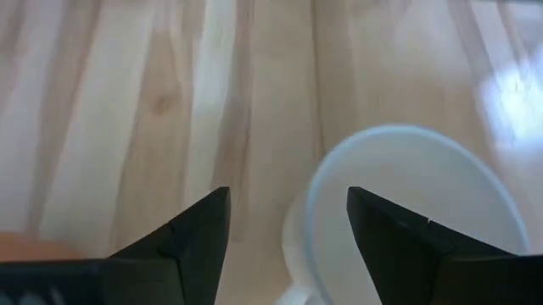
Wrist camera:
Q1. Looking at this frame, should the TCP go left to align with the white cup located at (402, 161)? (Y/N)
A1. N.

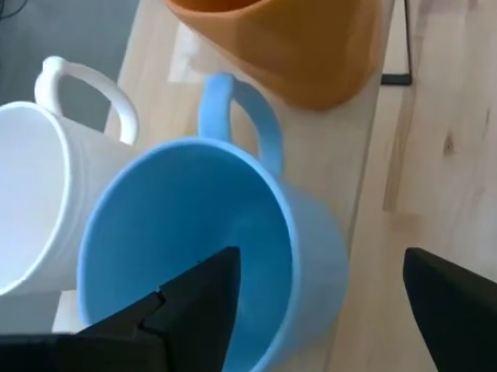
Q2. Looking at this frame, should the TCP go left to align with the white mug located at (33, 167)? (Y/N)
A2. Y.

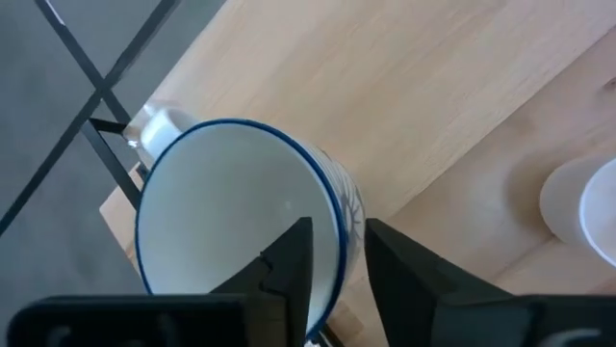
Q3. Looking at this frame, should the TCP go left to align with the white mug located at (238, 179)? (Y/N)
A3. Y.

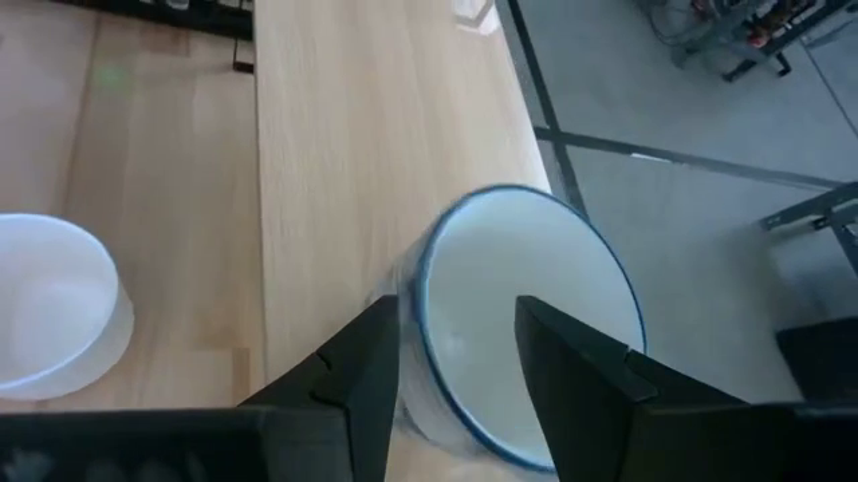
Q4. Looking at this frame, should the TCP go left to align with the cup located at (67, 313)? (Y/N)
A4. Y.

